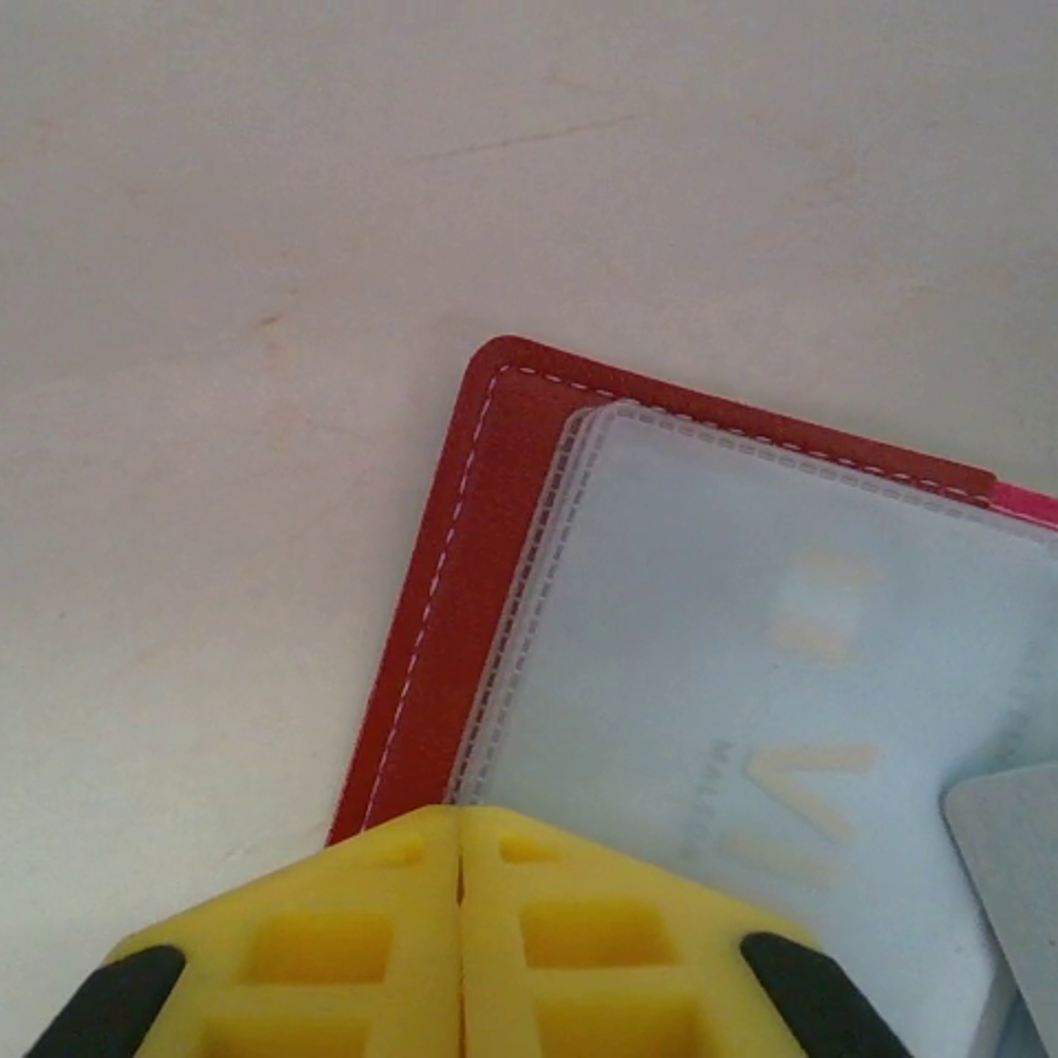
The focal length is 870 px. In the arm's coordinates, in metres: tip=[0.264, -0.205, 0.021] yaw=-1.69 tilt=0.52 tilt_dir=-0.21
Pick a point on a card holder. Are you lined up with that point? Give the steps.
Card holder: at (470, 574)
Spot straight below the gripper: (459, 831)
Gap right in the image ≈ 0.002 m
Gap up in the image ≈ 0.031 m
Image right, in the arm's axes = (cos(yaw), sin(yaw)) = (cos(-1.69), sin(-1.69)) = (-0.119, -0.993)
Image up, in the arm's axes = (-sin(yaw), cos(yaw)) = (0.993, -0.119)
Move = gap right · image right + gap up · image up = 0.002 · (-0.119, -0.993) + 0.031 · (0.993, -0.119) = (0.031, -0.006) m
Target = tip + move = (0.264, -0.205) + (0.031, -0.006) = (0.295, -0.211) m
Distance to move = √(0.031² + (-0.006)²) = 0.032 m
Lined up (within 0.02 m)? 0.032 ≥ 0.02, so no
